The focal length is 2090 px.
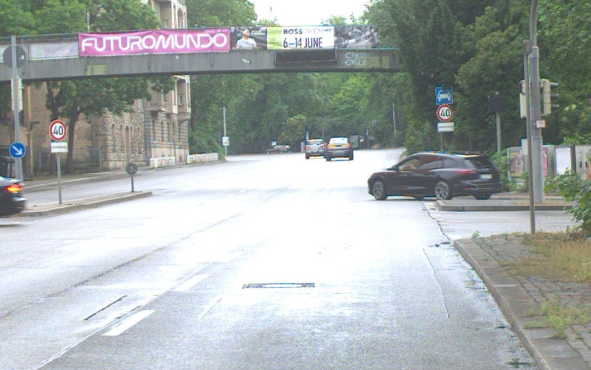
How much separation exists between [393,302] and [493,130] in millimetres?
51109

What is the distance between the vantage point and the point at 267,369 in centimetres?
1460

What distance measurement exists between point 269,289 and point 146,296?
1478 millimetres

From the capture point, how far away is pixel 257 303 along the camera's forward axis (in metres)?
21.1

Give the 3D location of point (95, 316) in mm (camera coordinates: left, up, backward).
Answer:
(1860, -1209, -19344)

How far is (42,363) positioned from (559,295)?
6.40 m

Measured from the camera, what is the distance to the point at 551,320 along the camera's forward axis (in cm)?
1719

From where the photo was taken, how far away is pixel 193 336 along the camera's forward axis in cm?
1734

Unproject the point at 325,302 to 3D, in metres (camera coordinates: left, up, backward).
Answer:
(-0.30, -1.18, -21.01)

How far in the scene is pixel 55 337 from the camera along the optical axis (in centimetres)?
1728

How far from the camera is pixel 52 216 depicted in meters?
46.7

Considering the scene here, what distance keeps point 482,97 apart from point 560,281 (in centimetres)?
4943

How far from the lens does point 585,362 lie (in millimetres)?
14139

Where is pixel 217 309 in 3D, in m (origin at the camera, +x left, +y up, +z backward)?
(0.76, -1.20, -20.26)

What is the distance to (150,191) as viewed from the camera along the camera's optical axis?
70.9 meters

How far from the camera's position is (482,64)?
2795 inches

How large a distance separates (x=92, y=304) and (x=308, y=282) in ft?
11.5
